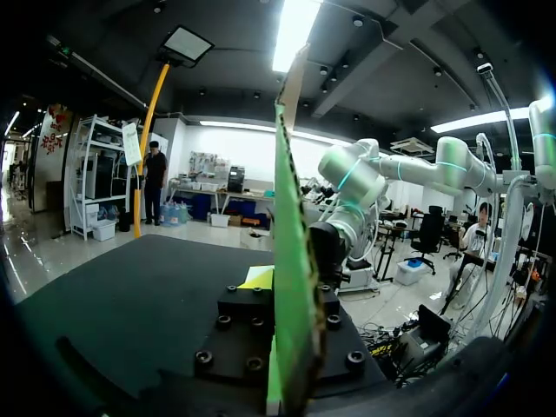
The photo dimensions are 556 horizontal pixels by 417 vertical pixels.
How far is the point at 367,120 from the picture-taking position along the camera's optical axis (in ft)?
14.441

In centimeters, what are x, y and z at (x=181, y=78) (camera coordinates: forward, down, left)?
(315.3, -298.4, 234.1)

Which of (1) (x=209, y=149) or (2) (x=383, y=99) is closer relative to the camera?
(2) (x=383, y=99)

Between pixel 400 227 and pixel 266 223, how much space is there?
124.59 inches

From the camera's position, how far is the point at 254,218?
14.445 feet

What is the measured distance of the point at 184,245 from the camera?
0.604 metres

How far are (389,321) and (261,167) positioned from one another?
14.088ft

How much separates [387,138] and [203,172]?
5.360 metres

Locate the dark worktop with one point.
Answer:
(131, 287)

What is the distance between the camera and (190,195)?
168.05 inches

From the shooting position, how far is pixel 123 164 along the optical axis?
262.7cm

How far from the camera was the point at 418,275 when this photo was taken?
1.852 m

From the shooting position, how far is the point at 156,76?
2.591 m

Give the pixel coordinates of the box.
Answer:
(290, 218)

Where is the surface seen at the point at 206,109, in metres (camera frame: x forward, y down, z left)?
(4.132, -2.485, 1.932)

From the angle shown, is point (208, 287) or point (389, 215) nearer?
point (208, 287)

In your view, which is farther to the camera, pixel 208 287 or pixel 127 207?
pixel 127 207

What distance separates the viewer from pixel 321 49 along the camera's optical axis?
2118mm

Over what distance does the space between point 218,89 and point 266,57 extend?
1864 millimetres
